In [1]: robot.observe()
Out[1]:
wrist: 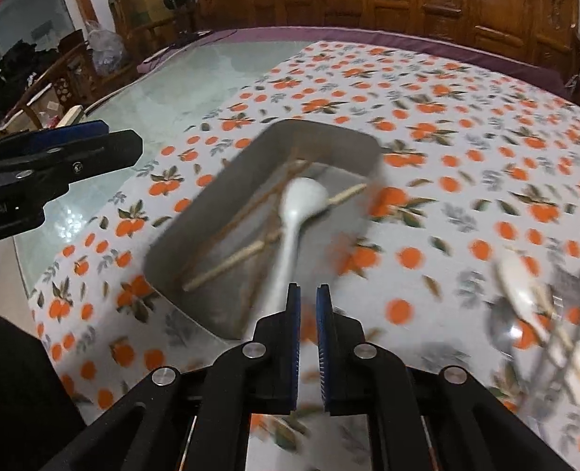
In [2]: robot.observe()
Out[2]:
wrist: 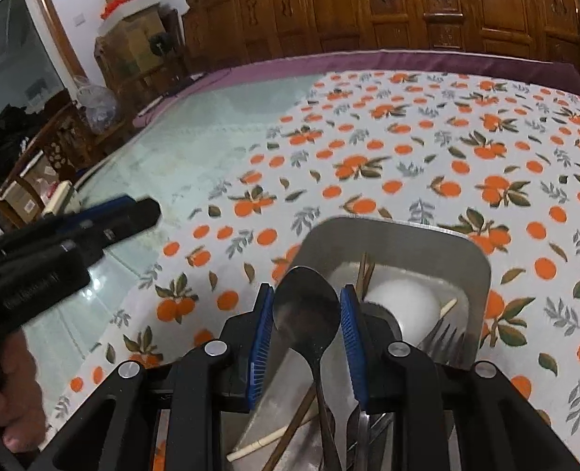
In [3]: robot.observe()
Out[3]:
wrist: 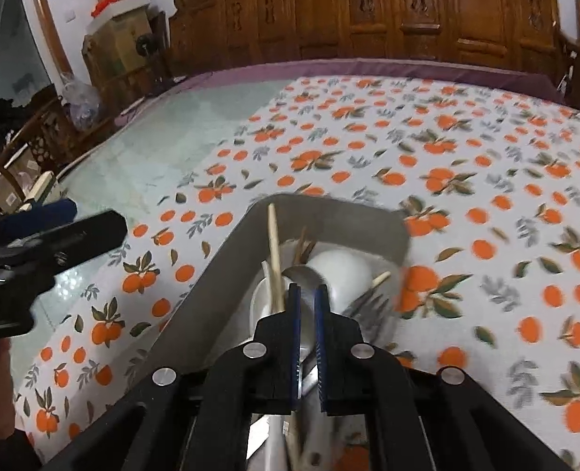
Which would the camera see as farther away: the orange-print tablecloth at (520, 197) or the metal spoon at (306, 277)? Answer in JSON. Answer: {"value": "orange-print tablecloth"}
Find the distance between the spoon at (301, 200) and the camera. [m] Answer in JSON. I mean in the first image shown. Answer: {"value_m": 0.250}
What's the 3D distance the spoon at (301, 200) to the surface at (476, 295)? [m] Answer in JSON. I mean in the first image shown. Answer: {"value_m": 0.168}
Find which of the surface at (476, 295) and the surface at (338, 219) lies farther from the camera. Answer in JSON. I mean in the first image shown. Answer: {"value": "surface at (338, 219)"}
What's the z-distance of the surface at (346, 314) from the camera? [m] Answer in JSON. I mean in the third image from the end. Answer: {"value_m": 0.207}
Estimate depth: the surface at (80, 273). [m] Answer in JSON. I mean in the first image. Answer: {"value_m": 0.277}
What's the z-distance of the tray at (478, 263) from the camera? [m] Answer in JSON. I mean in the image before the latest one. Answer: {"value_m": 0.148}
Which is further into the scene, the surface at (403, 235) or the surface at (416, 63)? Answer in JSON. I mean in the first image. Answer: {"value": "surface at (416, 63)"}
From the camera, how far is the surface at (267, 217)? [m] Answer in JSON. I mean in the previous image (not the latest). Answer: {"value_m": 0.303}
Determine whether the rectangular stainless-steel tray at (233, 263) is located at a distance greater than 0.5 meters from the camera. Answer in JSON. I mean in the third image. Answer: {"value": false}
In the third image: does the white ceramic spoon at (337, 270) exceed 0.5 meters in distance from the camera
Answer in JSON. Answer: {"value": false}
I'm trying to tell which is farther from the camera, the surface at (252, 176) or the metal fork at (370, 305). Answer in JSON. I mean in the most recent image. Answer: {"value": "surface at (252, 176)"}
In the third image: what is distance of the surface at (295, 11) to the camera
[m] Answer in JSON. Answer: {"value_m": 1.036}
